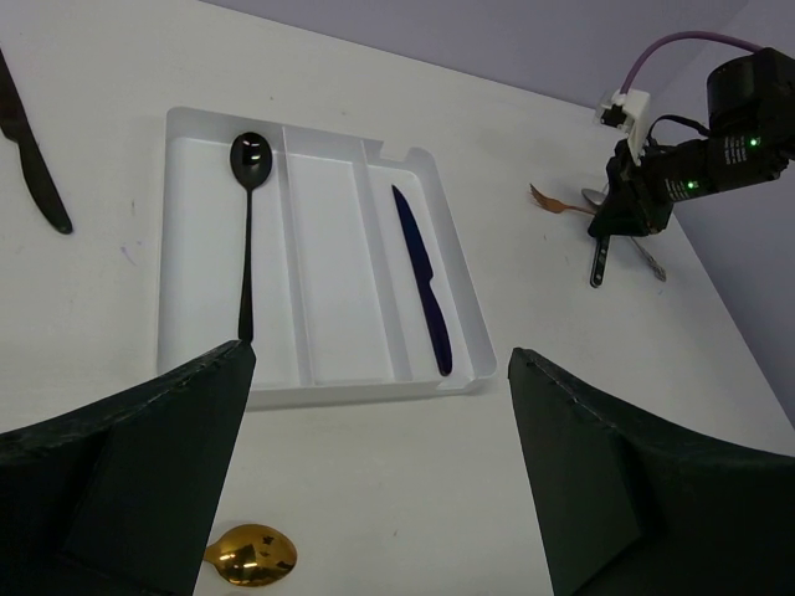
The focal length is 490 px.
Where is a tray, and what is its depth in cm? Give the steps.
Location: (340, 329)
Endpoints: (162, 255), (466, 268)
Size in pixels = √((466 − 162)² + (268 − 255)²) = 304 px
Real size ≈ 26.7 cm
Depth = focal length × real size / size in pixels = 490 × 26.7 / 304 = 43.0 cm
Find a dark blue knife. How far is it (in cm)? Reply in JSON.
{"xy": [420, 261], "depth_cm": 48.0}
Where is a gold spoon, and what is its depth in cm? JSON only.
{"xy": [252, 555], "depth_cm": 29.9}
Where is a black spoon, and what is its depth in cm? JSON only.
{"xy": [250, 155], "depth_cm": 43.3}
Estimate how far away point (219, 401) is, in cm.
12.6
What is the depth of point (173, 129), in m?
0.430
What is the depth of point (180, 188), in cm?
41.6
